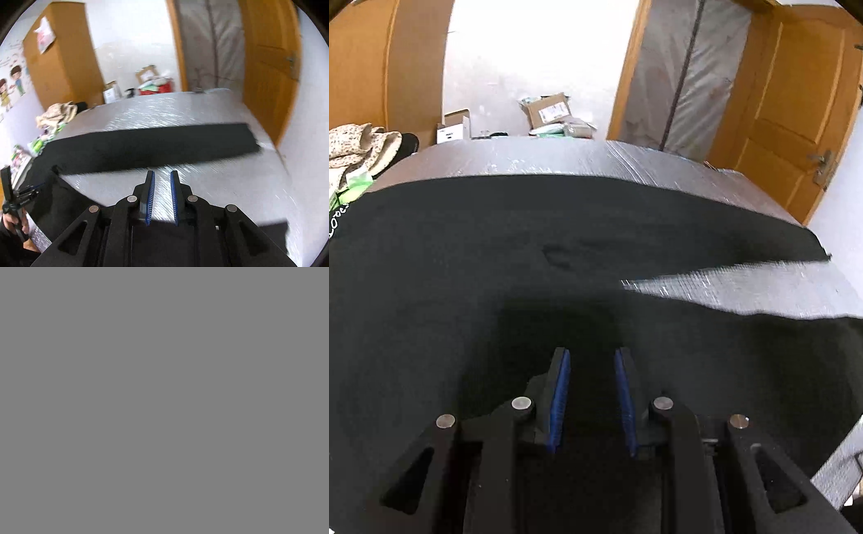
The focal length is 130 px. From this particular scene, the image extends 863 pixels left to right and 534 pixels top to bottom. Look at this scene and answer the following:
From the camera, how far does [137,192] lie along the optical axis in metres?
0.09

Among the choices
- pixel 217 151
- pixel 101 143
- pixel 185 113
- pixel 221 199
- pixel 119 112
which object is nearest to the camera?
pixel 221 199

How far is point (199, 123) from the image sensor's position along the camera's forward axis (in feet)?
1.24

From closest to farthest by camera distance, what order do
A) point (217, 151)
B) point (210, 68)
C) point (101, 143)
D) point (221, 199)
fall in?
point (221, 199) → point (217, 151) → point (101, 143) → point (210, 68)

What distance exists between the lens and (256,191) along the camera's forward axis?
0.19 metres

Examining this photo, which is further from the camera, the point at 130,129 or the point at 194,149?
the point at 130,129

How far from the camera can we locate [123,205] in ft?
0.23

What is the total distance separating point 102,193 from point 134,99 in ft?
1.64

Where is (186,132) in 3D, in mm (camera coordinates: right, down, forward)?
(64, -25, 354)

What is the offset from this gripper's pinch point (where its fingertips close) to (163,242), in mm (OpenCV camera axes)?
(-2, 130, 31)

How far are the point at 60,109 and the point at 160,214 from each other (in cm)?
105.3

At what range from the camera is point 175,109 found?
1.526ft

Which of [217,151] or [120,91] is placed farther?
[120,91]

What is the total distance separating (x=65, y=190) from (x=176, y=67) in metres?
1.36

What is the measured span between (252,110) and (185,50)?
103.4cm

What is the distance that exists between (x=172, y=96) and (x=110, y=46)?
1.21 meters

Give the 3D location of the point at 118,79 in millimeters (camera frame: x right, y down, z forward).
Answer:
(-555, -757, 1366)

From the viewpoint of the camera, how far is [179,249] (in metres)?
0.15

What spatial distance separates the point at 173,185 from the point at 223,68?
5.525 ft

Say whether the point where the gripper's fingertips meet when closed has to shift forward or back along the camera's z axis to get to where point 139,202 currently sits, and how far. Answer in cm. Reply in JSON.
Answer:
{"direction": "back", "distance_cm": 5.2}

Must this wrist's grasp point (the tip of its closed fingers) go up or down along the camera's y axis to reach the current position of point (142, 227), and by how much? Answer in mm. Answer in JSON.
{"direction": "down", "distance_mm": 116}

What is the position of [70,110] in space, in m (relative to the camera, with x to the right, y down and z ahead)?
(-0.766, -0.253, 0.818)

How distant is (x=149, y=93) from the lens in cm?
115.0

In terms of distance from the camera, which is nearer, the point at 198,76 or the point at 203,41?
the point at 203,41

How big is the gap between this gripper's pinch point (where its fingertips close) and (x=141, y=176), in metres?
0.16

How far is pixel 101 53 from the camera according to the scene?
1.12 meters

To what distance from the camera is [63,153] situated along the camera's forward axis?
363 mm
